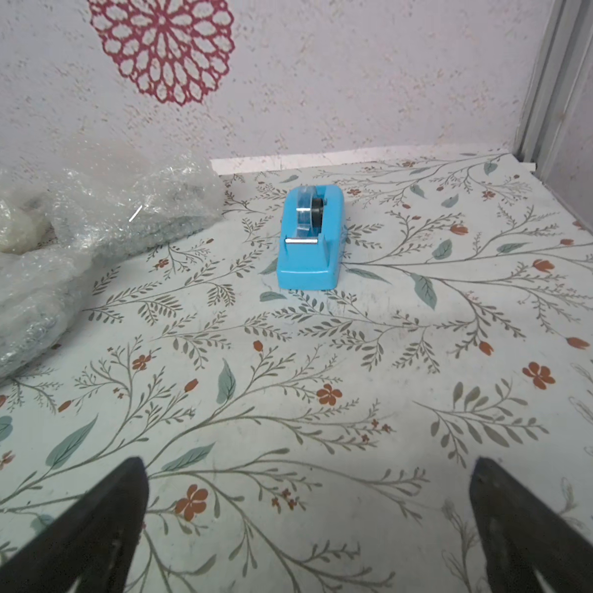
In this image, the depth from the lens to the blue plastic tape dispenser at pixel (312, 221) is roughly 0.285 m.
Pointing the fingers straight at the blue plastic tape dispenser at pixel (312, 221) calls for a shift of 0.001 m to the left and 0.010 m up.
